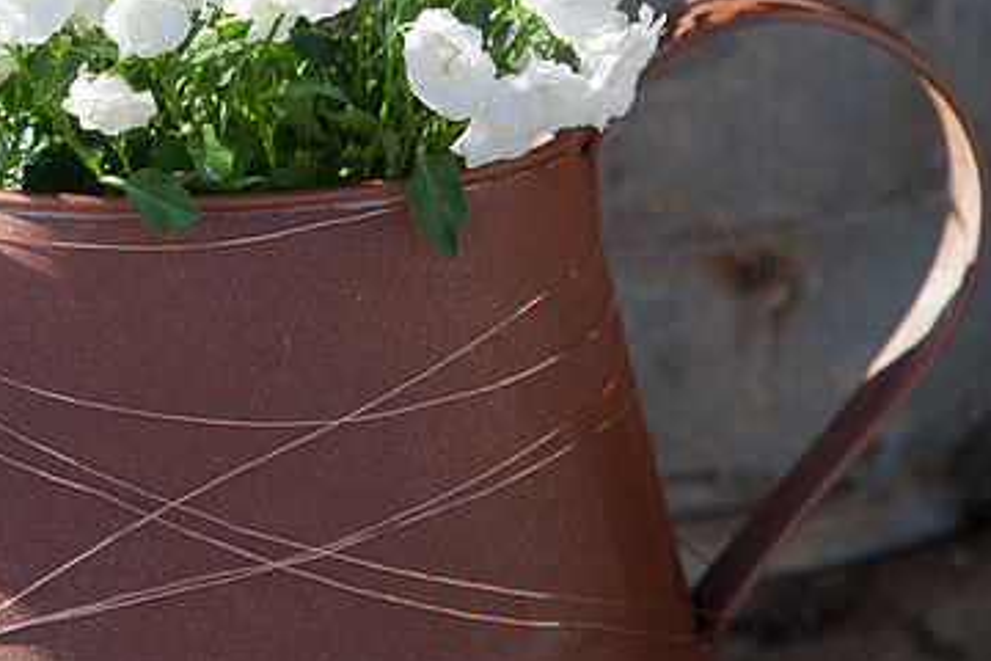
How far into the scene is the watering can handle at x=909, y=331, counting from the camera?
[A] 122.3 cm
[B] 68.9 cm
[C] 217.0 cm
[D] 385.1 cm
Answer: [B] 68.9 cm
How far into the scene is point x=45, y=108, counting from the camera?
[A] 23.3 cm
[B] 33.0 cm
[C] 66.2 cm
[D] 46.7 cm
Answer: [C] 66.2 cm
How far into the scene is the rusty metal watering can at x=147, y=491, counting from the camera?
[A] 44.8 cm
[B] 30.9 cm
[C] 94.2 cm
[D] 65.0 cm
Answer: [D] 65.0 cm
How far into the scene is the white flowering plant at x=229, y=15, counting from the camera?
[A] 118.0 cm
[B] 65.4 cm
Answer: [B] 65.4 cm
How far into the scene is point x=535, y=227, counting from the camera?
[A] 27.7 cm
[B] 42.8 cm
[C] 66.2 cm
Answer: [C] 66.2 cm
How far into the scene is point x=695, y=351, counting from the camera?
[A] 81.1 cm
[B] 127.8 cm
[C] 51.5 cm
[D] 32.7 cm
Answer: [A] 81.1 cm
